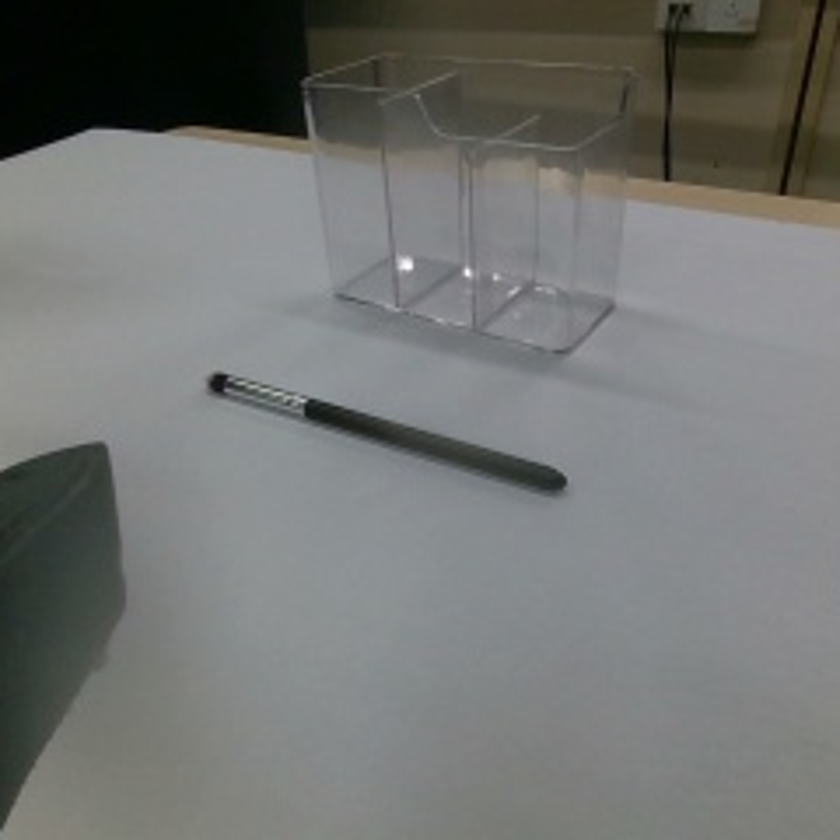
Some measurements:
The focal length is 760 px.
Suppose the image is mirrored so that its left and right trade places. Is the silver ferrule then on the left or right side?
Right

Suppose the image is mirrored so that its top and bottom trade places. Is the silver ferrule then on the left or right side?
Left

